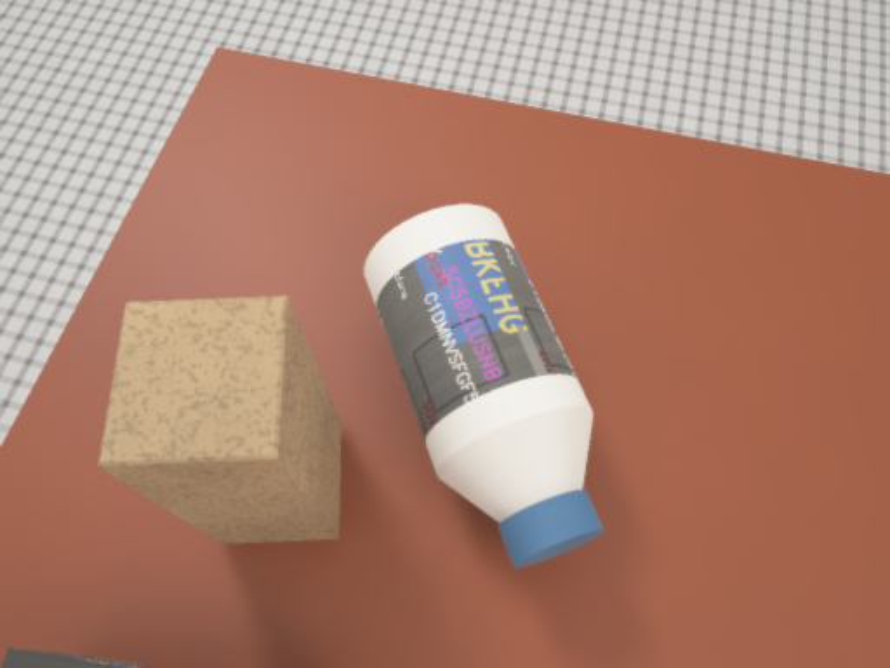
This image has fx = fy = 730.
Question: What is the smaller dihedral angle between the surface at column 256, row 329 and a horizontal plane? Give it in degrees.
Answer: 0 degrees

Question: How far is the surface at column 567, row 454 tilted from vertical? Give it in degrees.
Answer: 44 degrees

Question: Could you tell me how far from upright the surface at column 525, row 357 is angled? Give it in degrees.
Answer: 71 degrees

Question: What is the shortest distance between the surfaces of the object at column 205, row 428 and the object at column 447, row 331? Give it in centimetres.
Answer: 2.5 centimetres

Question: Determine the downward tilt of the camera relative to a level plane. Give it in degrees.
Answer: 64 degrees

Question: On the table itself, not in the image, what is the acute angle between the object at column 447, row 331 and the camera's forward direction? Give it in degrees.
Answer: 19 degrees

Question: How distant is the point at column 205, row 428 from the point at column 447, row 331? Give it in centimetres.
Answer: 8.7 centimetres

